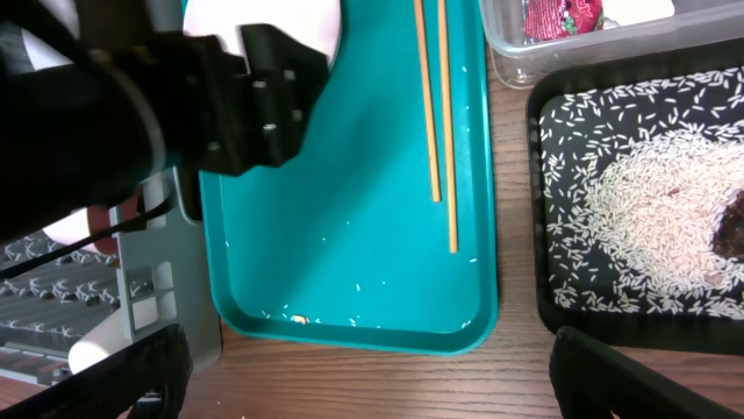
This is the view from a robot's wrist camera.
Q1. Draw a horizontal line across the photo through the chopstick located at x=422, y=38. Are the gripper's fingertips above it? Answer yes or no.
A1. no

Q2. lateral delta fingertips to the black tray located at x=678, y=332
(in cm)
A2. 21.7 cm to the right

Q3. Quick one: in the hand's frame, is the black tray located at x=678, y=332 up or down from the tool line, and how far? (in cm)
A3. 11.8 cm down

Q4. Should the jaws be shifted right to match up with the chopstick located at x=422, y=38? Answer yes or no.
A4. yes

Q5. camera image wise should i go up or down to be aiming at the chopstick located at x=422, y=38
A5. up

